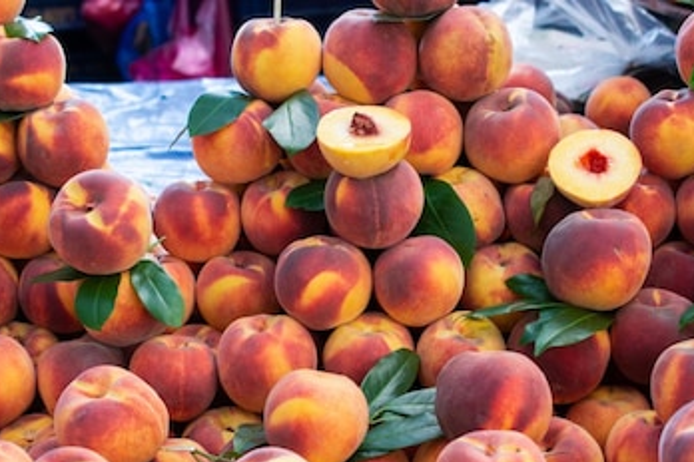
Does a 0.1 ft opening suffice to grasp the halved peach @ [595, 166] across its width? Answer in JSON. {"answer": false}
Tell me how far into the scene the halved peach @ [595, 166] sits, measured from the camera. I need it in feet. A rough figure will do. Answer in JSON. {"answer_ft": 5}
